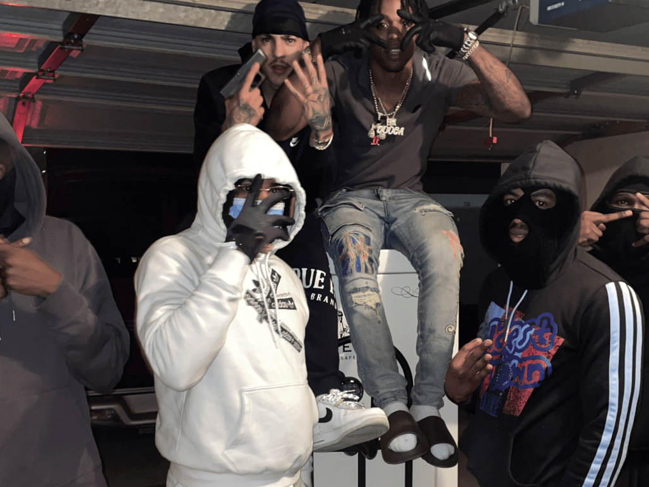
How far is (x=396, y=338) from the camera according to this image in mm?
2796

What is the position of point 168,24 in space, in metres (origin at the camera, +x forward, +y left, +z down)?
(2.57, 0.62, -0.87)

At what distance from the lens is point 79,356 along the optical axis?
1.90 metres

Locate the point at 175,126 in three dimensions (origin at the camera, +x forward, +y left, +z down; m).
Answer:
(5.15, 1.18, -0.93)

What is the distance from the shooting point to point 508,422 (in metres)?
2.29

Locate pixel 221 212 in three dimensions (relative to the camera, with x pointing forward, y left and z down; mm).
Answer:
(1866, 297, -88)

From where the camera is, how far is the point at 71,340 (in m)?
1.86

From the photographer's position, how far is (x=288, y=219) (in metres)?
1.86

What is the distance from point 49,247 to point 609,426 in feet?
5.99

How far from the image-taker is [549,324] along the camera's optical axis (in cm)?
223

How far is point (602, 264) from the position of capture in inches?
92.8

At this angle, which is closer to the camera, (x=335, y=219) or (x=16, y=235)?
(x=16, y=235)

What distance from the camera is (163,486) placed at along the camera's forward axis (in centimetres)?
455

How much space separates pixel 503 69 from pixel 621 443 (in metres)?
1.48

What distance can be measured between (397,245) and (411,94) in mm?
631

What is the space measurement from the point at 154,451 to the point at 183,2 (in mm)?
3940

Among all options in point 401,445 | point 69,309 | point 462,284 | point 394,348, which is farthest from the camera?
point 462,284

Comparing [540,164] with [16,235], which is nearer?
[16,235]

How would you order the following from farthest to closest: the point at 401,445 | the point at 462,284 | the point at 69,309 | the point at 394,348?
the point at 462,284, the point at 394,348, the point at 401,445, the point at 69,309

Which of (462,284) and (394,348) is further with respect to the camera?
(462,284)

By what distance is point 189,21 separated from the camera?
244 cm

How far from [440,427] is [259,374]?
84 centimetres

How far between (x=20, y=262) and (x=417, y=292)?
1.59 metres
